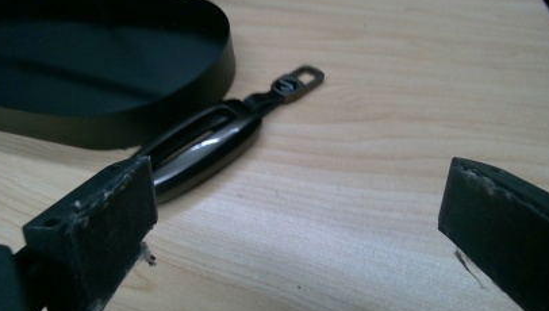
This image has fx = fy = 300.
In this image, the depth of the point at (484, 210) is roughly 72 mm.
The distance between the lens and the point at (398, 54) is 233 mm.
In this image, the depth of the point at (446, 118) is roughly 187 mm.
